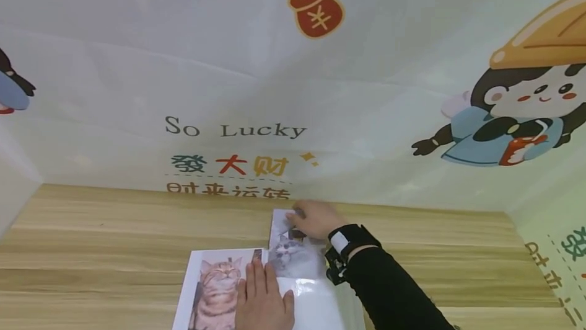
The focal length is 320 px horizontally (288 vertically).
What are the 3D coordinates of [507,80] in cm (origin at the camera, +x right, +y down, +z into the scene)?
(29.0, -12.7, 42.9)

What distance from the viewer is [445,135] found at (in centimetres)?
51.5

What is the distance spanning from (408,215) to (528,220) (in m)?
0.267

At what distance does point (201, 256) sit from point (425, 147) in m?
0.435

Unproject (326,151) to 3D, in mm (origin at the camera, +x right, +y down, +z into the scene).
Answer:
(59, -27, 563)

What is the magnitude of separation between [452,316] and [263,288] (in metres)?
0.327

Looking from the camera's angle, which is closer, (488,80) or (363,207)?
(488,80)

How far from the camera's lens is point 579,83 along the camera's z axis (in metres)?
0.442

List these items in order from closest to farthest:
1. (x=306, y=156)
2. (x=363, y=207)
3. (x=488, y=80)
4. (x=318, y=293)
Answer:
1. (x=488, y=80)
2. (x=318, y=293)
3. (x=306, y=156)
4. (x=363, y=207)

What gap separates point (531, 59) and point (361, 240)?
0.343 meters

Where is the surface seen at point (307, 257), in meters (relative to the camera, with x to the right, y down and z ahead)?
(0.024, 0.180, 0.548)

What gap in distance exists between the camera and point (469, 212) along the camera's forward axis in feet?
2.304

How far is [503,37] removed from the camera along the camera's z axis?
0.395 metres

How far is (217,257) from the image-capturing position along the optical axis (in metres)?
0.551

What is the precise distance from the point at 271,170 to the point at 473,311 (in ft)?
1.485

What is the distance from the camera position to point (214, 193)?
67.1 centimetres

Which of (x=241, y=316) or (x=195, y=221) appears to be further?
(x=195, y=221)

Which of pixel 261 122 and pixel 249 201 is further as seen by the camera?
pixel 249 201

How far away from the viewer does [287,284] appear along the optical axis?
0.505 m

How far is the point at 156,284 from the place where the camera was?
527 millimetres

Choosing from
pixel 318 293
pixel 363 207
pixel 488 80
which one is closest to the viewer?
pixel 488 80

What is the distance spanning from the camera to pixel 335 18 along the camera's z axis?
0.349 meters

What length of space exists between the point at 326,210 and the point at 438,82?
27.9cm
